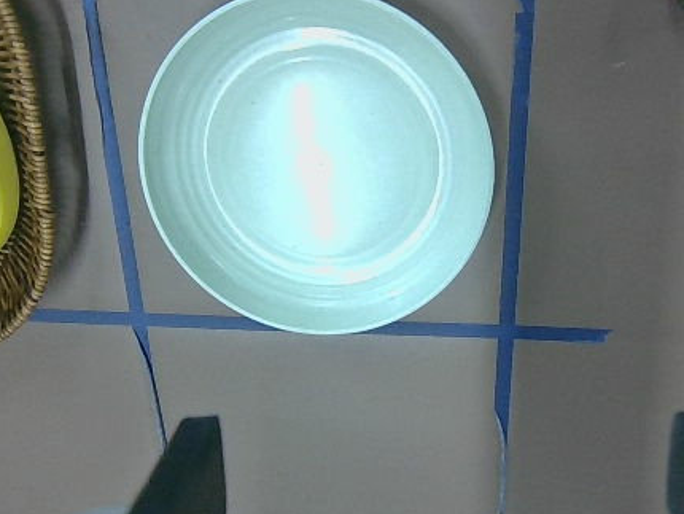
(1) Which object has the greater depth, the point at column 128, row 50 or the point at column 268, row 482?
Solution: The point at column 268, row 482.
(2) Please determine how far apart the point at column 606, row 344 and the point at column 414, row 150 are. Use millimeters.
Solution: 171 millimetres.
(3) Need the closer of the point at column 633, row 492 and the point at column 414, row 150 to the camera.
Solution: The point at column 414, row 150.
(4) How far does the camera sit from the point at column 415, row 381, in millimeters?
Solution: 479 millimetres.
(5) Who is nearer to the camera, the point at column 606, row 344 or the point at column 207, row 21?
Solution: The point at column 207, row 21.
